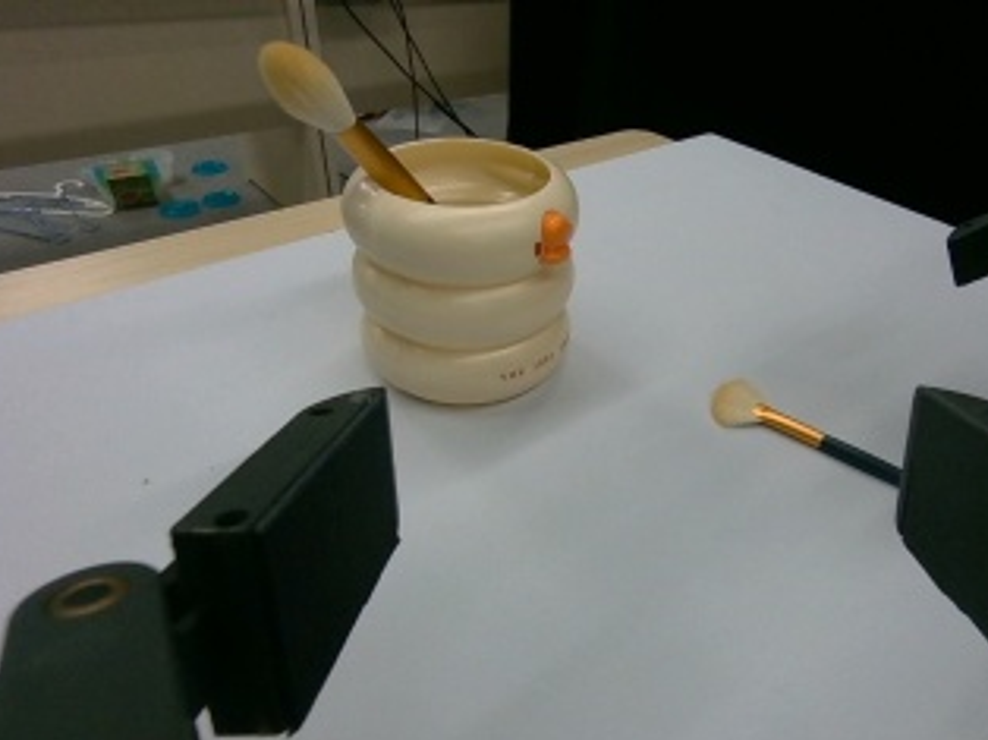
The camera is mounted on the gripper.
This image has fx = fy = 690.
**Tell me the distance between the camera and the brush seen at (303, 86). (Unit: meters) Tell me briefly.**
It's roughly 0.239 m from the lens.

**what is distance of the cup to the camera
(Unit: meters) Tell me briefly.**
The depth is 0.270 m.

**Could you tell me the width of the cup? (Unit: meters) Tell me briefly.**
It's about 0.097 m across.

